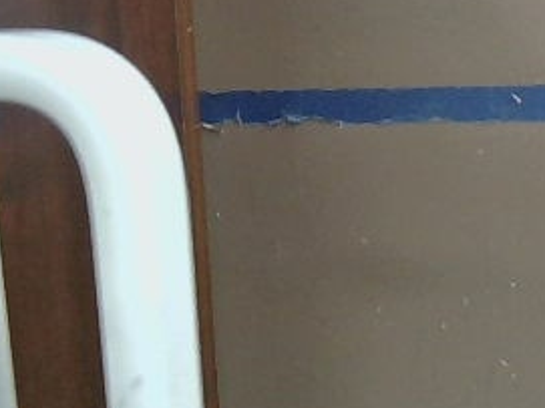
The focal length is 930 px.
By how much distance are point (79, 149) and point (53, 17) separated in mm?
67

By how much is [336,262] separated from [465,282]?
0.037m

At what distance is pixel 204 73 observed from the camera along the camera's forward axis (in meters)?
0.271

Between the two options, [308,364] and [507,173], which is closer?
[507,173]

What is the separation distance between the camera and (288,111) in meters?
0.265

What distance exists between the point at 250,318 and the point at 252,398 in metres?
0.026

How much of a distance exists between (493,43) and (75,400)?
0.147m

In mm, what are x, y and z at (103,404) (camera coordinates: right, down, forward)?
(-31, 36, 171)

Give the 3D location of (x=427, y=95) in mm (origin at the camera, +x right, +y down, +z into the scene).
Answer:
(42, -30, 254)

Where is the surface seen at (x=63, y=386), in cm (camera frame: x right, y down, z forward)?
(-3.5, 3.1, 15.9)

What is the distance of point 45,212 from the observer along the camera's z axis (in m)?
0.154

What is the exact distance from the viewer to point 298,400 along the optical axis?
283 millimetres

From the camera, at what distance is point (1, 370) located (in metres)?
0.139

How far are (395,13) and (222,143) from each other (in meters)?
0.063

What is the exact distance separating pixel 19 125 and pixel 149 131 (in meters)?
0.037

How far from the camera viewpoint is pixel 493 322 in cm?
26.1

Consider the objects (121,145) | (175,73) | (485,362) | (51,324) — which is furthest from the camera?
(485,362)

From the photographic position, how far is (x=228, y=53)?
26.8 cm

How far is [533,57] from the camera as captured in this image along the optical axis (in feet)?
0.799

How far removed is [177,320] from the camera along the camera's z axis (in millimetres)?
122

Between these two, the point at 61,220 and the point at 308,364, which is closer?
the point at 61,220

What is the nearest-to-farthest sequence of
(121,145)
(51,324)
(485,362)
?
1. (121,145)
2. (51,324)
3. (485,362)

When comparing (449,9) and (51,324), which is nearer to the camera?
(51,324)
